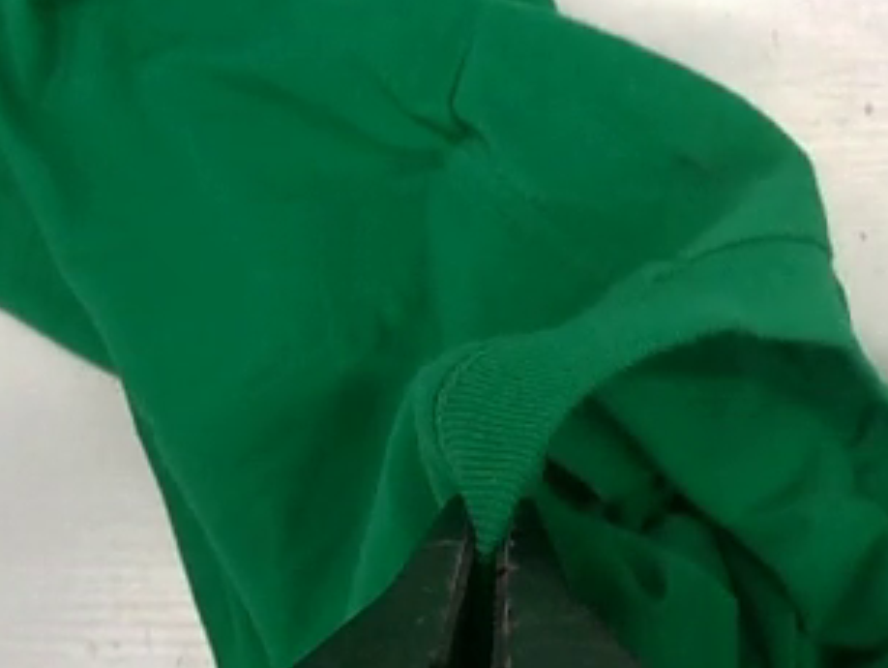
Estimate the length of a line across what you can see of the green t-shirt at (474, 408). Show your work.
Actual span ~ 18.8 cm
Opposite edges: (206, 627), (799, 146)
Apparent span = sqrt((799 - 206)**2 + (627 - 146)**2) = 764 px
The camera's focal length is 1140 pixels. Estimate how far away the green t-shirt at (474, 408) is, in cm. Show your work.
Depth = focal length * actual span / apparent span = 1140 * 18.8 / 764 = 28.1 cm
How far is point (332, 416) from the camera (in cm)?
25.5
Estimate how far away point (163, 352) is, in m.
0.257
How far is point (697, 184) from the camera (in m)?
0.253
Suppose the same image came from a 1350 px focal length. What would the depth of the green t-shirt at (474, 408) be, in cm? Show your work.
Depth = focal length * actual span / apparent span = 1350 * 18.8 / 764 = 33.2 cm
